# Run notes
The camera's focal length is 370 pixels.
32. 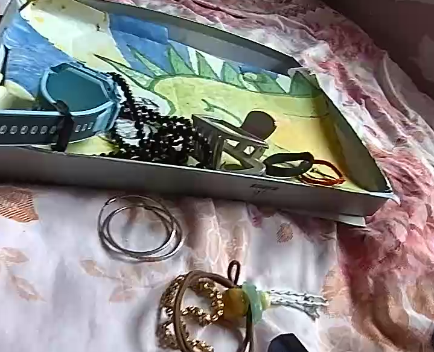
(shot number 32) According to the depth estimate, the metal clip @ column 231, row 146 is 25.2 cm from the camera.
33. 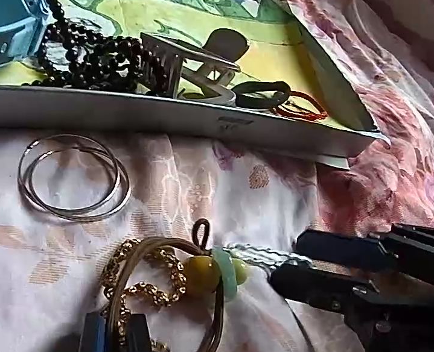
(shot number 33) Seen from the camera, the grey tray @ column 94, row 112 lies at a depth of 16.1 cm.
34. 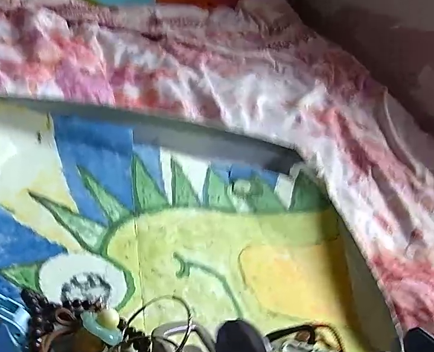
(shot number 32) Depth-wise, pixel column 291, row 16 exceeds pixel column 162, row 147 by 111.0 cm.
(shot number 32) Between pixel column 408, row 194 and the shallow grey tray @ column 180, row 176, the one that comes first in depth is the shallow grey tray @ column 180, row 176.
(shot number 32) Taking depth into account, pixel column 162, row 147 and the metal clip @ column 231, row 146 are 4.7 cm apart.
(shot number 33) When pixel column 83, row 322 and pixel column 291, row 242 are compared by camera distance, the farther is pixel column 291, row 242.
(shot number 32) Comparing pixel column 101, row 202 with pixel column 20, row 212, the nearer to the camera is pixel column 20, row 212.
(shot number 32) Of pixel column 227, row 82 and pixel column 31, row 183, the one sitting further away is pixel column 227, row 82.
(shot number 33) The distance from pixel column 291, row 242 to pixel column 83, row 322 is 14.0 cm.
